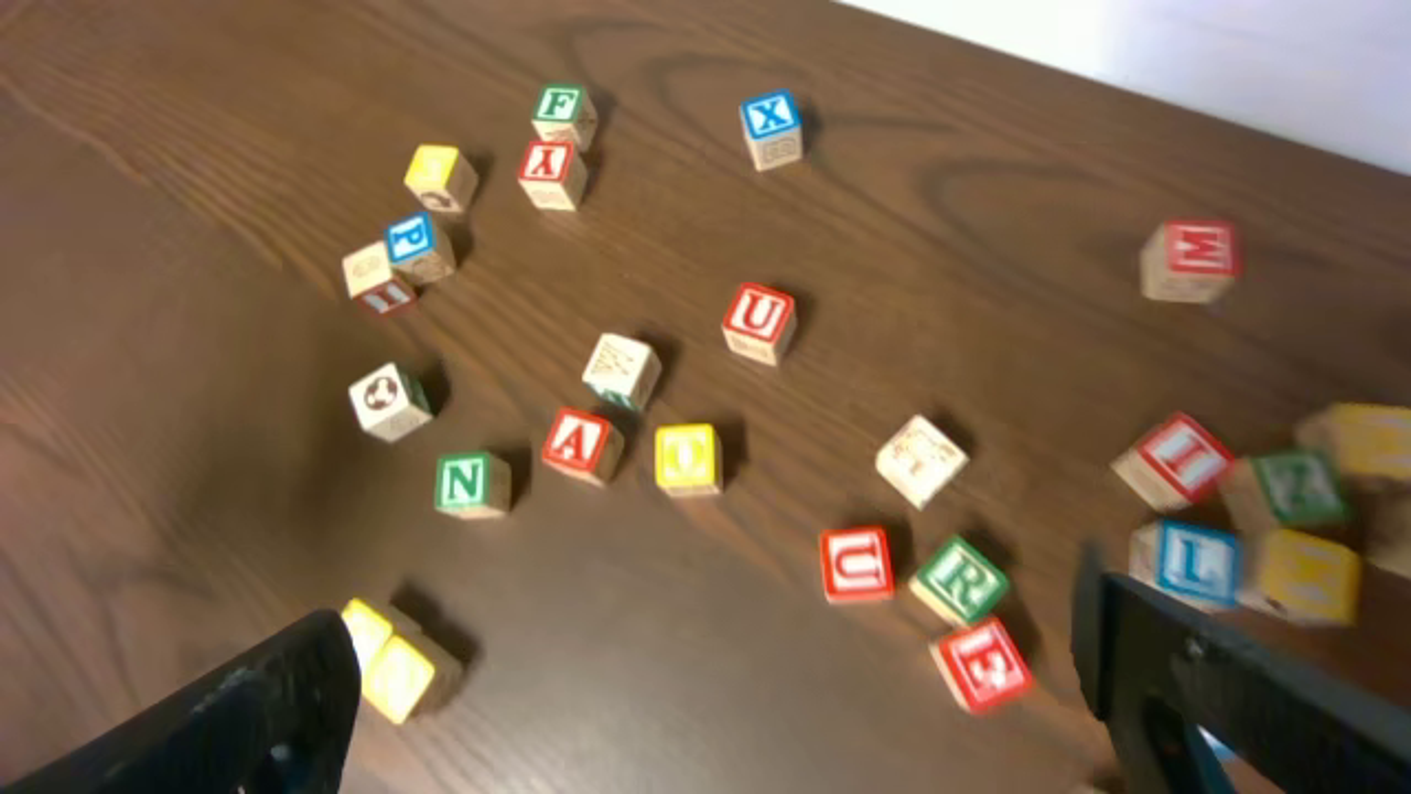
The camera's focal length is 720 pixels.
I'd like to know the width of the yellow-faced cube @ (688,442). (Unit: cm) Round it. 3 centimeters, roughly.
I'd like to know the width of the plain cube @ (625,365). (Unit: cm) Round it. 4 centimeters, roughly.
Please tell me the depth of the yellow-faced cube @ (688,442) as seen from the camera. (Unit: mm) 362 millimeters or so.
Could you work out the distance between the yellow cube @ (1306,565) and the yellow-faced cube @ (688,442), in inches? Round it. It's about 11 inches.
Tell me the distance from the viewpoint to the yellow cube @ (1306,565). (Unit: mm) The camera is 297 millimeters from the yellow cube @ (1306,565).
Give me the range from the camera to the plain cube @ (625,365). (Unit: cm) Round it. That's 38 centimeters.
